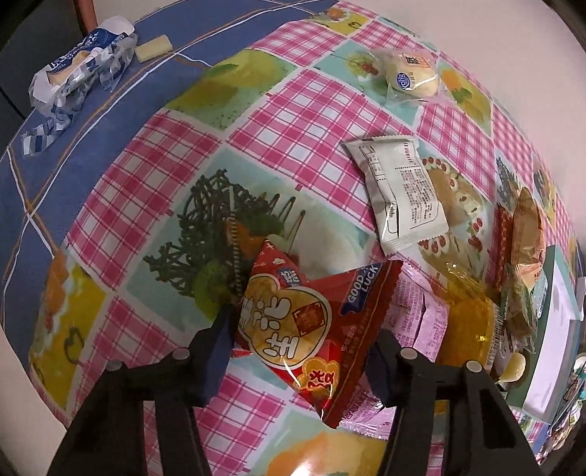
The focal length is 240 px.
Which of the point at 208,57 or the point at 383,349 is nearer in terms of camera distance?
the point at 383,349

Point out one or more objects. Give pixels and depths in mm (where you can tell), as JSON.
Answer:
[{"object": "pink packet", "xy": [420, 322], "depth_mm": 106}, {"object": "blue-white wrapper", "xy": [77, 72]}, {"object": "wrapped bun", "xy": [408, 75], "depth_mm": 163}, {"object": "white packet", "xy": [401, 191], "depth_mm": 144}, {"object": "red snack bag", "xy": [313, 314], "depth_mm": 90}]

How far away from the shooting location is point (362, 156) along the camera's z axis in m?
0.151

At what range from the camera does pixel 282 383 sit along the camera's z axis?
119mm

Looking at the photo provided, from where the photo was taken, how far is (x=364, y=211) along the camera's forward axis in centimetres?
15.6

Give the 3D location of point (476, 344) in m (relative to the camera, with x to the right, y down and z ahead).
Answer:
(0.116, 0.066, 0.104)

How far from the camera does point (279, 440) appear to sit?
0.106 meters

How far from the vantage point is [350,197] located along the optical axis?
156mm

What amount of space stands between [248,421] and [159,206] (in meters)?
0.142

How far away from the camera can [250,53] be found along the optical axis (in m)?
0.182

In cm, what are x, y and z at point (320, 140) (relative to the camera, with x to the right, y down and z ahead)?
(2.0, -7.2, 16.3)

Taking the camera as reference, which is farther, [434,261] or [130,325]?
[434,261]

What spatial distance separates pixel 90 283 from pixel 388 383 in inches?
6.61

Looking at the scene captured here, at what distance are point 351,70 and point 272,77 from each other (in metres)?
0.090

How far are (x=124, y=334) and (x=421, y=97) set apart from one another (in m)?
0.308

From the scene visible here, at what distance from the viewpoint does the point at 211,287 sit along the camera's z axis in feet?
0.411

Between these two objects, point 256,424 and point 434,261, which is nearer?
point 256,424

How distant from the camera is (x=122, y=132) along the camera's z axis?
14.0 centimetres
